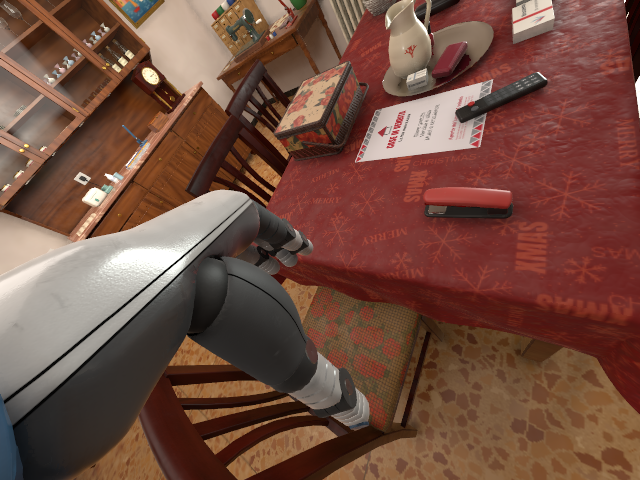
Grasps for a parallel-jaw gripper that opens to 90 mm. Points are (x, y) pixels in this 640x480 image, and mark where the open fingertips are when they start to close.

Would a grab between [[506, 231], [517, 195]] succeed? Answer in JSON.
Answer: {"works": false, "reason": "off_balance"}

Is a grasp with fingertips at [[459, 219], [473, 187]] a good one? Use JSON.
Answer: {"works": true}

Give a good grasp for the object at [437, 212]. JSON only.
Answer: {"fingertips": [[471, 221], [482, 186]]}

